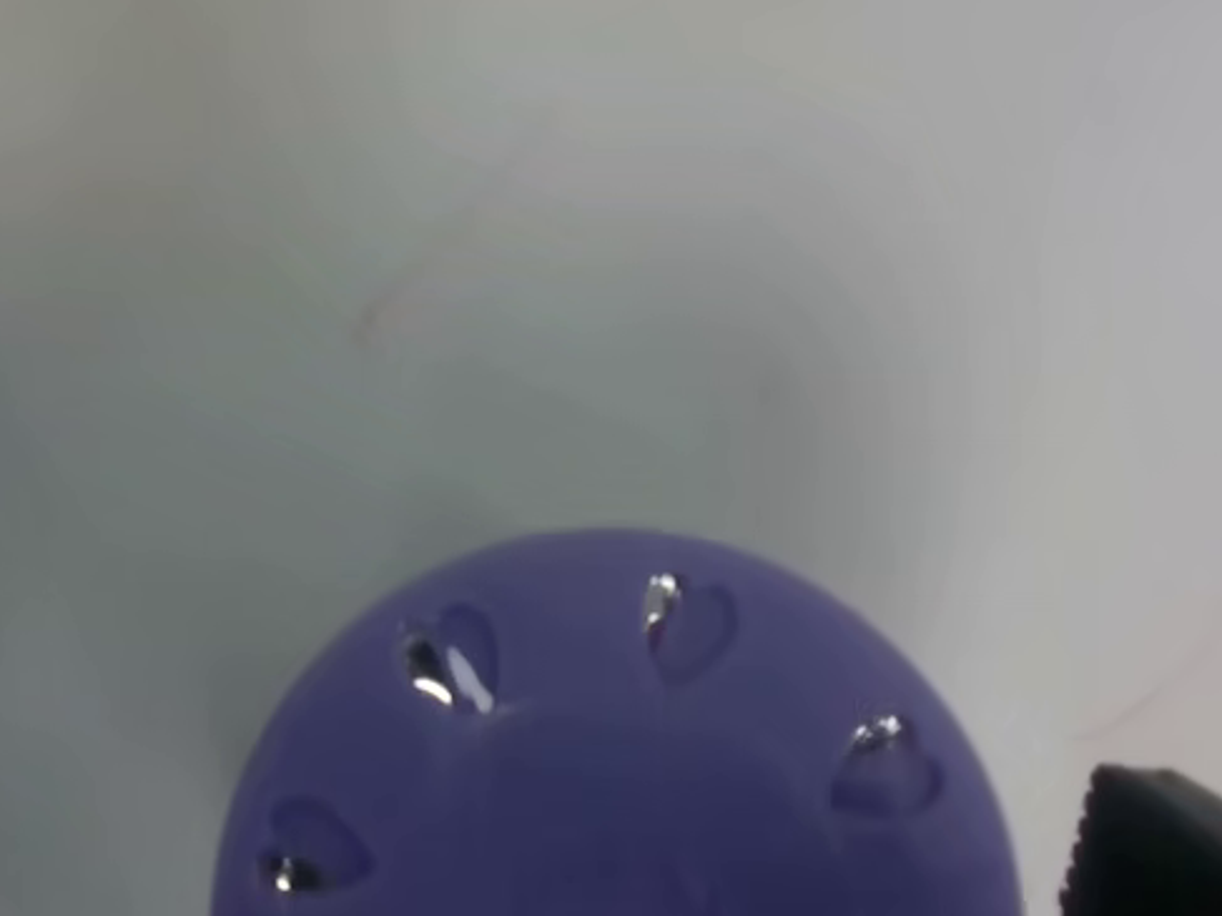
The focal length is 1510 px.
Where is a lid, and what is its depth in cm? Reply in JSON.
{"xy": [623, 826], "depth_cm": 13.5}
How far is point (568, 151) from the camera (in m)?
0.197
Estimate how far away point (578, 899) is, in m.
0.135
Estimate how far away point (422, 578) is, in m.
0.139
